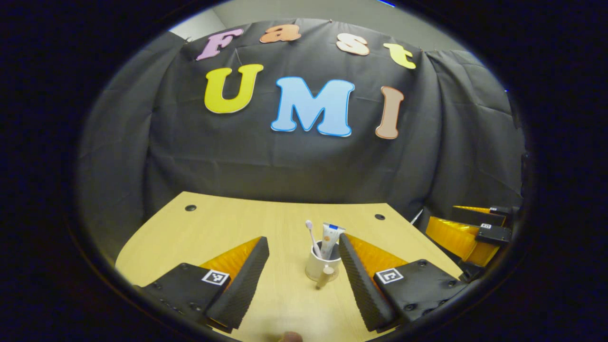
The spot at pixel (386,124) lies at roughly 50.8 cm from the camera.
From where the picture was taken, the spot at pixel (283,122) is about 51.4 cm away.
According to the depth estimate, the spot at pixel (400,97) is 44.6 cm from the camera.
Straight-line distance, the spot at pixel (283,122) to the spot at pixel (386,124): 40.3 cm.
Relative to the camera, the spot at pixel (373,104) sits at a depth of 49.8 cm.
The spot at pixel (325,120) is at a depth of 51.9 cm.
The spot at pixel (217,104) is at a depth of 46.9 cm.
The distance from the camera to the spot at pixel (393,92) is 44.9 cm.
